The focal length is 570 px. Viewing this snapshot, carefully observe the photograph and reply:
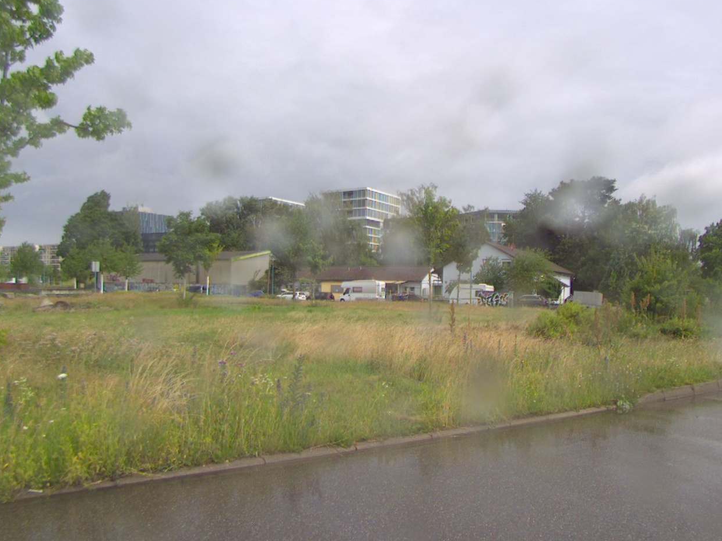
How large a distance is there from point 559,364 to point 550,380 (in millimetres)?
427

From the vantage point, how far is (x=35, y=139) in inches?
301

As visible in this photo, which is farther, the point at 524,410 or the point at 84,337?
the point at 84,337

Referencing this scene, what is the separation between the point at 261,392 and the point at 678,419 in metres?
7.50

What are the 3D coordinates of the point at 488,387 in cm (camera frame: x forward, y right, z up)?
(730, 162, -143)

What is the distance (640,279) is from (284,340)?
1515 centimetres

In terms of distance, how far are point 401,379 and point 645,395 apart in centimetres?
389

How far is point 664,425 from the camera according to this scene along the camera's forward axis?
9.65 m

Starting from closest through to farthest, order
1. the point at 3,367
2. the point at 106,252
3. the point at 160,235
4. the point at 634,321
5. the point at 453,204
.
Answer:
the point at 3,367, the point at 634,321, the point at 453,204, the point at 160,235, the point at 106,252

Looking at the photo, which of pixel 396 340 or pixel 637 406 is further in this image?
pixel 396 340

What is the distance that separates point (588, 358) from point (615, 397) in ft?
6.23

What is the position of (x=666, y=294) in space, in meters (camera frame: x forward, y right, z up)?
(20.60, 10.80, -0.85)

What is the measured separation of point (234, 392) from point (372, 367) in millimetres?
3705

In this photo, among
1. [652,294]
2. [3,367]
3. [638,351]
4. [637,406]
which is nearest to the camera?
[3,367]

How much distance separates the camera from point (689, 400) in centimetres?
989

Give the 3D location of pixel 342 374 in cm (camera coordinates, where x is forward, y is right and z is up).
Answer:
(888, -30, -156)

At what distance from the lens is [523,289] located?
6896cm

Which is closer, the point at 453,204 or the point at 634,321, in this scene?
the point at 634,321

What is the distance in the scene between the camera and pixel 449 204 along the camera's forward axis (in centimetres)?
2452

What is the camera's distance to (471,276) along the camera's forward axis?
226ft

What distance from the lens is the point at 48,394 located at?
239 inches

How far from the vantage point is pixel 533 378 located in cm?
812

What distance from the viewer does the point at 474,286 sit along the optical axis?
63.4 m
